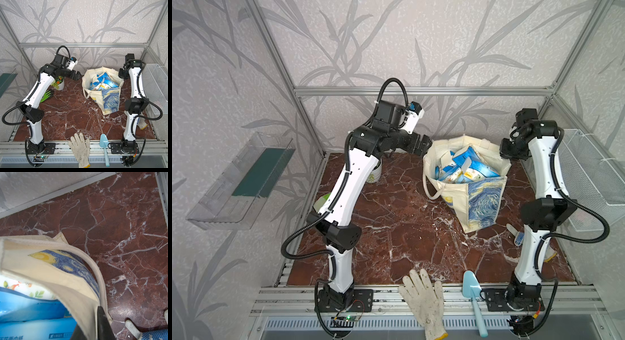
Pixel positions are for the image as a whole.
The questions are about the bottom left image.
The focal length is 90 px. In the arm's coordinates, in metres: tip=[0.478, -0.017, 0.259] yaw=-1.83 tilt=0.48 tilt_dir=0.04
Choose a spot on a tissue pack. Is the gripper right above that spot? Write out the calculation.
Tissue pack: at (4, 303)
Where the gripper would land: (92, 310)
Offset right in the image ≈ -0.120 m
Offset up in the image ≈ -0.009 m (as if seen from straight overhead; perspective puts the point's pixel above the landing spot)
Image right, in the arm's axes = (cos(yaw), sin(yaw)) = (cos(-1.83), sin(-1.83)) = (-0.256, -0.967)
Image up, in the arm's axes = (-sin(yaw), cos(yaw)) = (0.967, -0.256)
Move = offset right * image right + offset up * image up = -0.120 * (-0.256, -0.967) + (-0.009) * (0.967, -0.256) = (0.022, 0.118) m
Goal = tip + move = (0.478, -0.017) + (0.022, 0.118) = (0.500, 0.101) m
Distance to move = sqrt(0.022^2 + 0.118^2) = 0.120 m
Lined up (within 0.02 m)? 0.120 >= 0.02, so no
